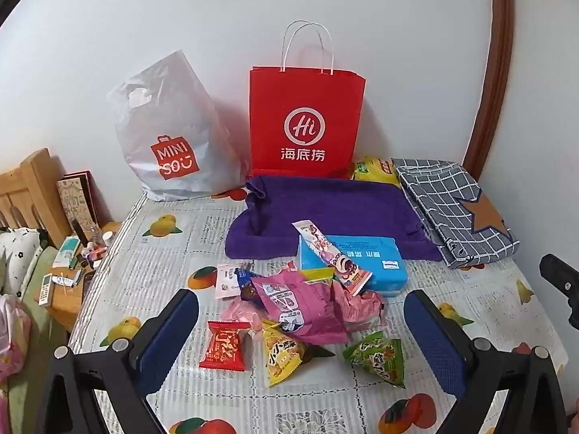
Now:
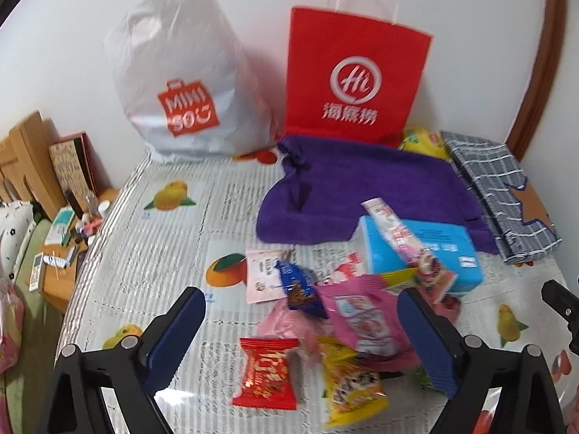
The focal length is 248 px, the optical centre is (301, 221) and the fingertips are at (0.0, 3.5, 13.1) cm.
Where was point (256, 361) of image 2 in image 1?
[217, 335]
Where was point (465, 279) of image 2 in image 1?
[388, 278]
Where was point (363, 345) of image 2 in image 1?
[283, 316]
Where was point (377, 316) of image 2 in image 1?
[289, 294]
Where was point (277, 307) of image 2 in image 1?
[235, 301]
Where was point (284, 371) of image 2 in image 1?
[236, 342]
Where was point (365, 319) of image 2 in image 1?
[281, 297]
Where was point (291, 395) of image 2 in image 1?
[240, 360]
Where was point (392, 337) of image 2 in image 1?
[300, 309]
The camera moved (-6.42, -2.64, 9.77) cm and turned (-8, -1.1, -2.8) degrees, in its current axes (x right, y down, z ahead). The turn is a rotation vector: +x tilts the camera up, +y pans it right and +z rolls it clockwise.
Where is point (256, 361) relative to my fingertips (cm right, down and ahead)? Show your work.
In image 1: (217, 335)
Lens distortion: large, but it mostly cancels out here
With the camera's turn undone = (217, 335) rotated by (8, 1.1, 2.8) degrees = (222, 291)
Disparity in y = 291 − 361 = -70 px
Pixels from centre = 291 − 221 = 70 px
Depth = (focal length × move down − pixels from centre × move ahead) / disparity = (248 × (-2.64) − 70 × 9.77) / (-70) = (-654.72 − 683.9) / (-70) = -1338.62 / (-70) = 19.1 cm
Right of the camera ≈ -3.9 cm
Down from the camera ≈ 12.3 cm
From the fingertips = (right, down, depth) − fingertips = (-3.9, 12.3, 19.1) − (0.0, 3.5, 13.1) = (-3.9, 8.8, 6.0) cm
Between the fingers? no
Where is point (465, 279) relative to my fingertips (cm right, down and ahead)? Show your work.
In image 1: (388, 278)
Lens distortion: too large to triangulate
Depth by eye ≈ 23.1 cm
Right of the camera ≈ 18.6 cm
Down from the camera ≈ 6.6 cm
From the fingertips = (right, down, depth) − fingertips = (18.6, 6.6, 23.1) − (0.0, 3.5, 13.1) = (18.6, 3.1, 10.0) cm
Between the fingers? no
